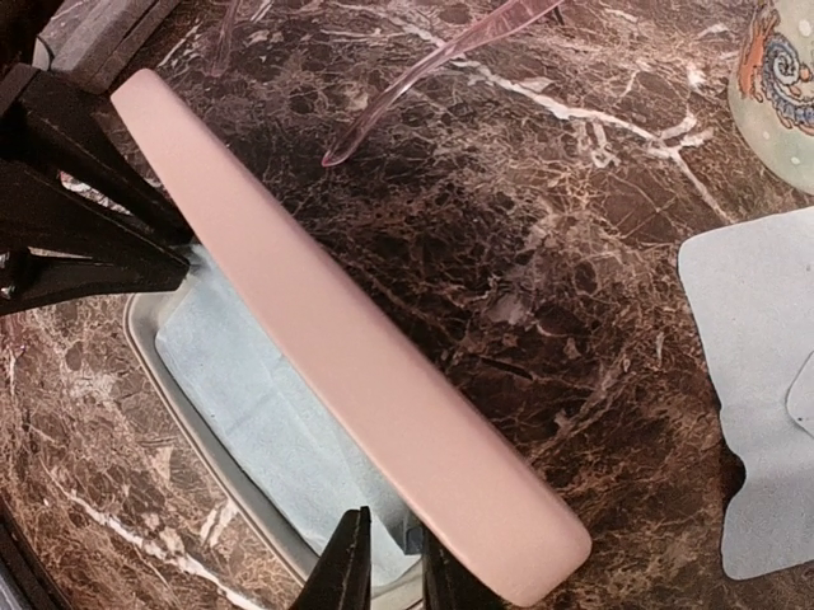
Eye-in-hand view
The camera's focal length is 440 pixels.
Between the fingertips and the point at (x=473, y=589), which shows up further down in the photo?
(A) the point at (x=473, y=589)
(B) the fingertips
A
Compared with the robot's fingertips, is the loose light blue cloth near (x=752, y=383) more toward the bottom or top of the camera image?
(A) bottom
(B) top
B
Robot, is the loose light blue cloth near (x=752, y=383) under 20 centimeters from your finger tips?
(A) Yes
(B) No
A
